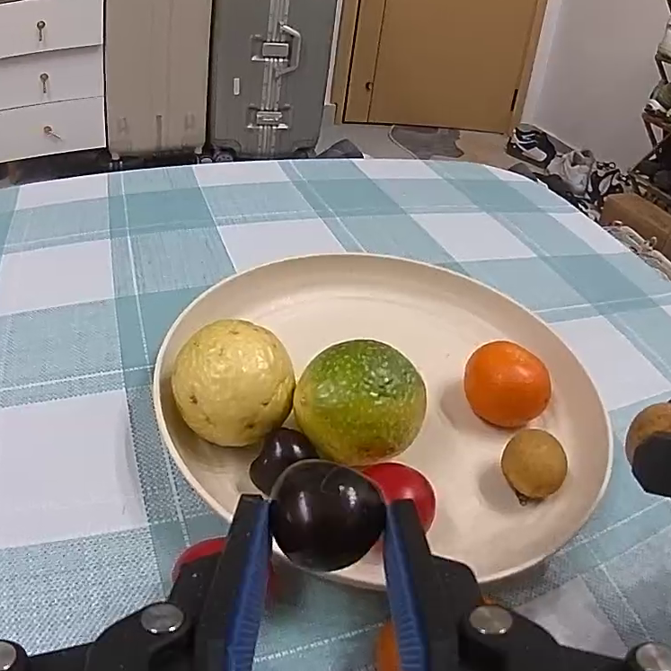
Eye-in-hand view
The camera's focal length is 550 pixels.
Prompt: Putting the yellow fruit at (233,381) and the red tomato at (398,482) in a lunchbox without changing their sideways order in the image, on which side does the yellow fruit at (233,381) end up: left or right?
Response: left

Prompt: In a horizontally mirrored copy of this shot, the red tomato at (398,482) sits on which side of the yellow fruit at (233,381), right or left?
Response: left

